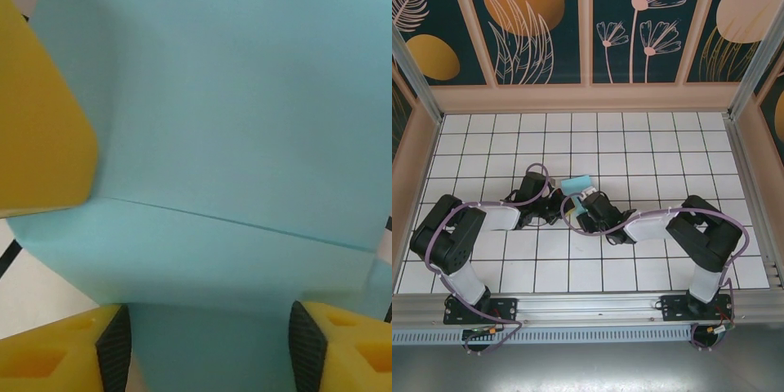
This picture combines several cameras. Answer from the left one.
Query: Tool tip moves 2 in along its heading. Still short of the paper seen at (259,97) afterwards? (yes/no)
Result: no
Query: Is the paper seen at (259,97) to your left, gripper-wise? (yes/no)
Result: no
